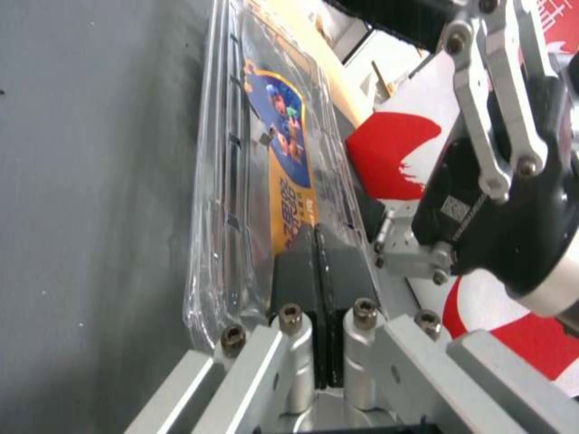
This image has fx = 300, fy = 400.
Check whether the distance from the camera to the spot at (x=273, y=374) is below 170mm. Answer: Yep.
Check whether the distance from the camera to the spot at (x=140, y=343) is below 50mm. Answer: Nope.
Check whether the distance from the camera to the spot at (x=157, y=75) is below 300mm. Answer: Yep.
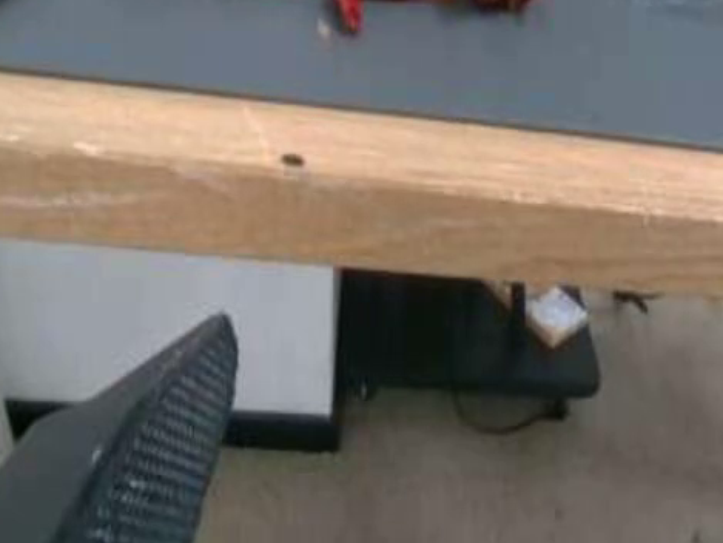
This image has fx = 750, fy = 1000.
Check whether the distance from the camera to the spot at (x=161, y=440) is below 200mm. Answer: Yep.
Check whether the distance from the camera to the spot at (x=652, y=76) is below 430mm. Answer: Yep.
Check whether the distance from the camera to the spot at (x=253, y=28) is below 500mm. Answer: Yep.
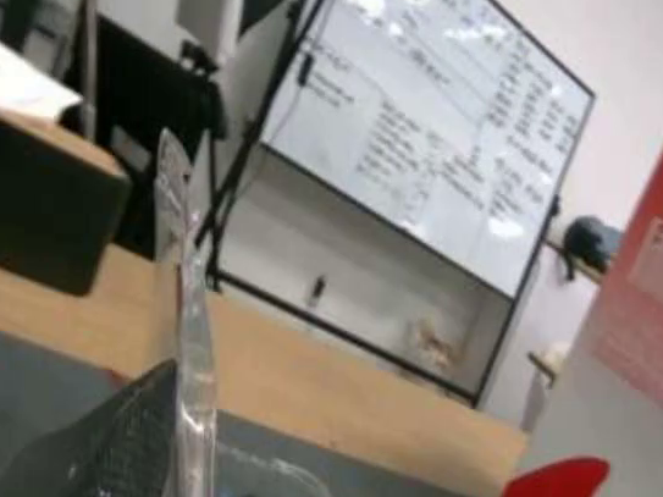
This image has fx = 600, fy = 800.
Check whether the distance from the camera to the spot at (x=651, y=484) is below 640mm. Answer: Yep.
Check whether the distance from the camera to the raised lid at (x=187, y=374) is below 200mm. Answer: Yep.
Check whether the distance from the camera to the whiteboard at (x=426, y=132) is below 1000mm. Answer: Nope.
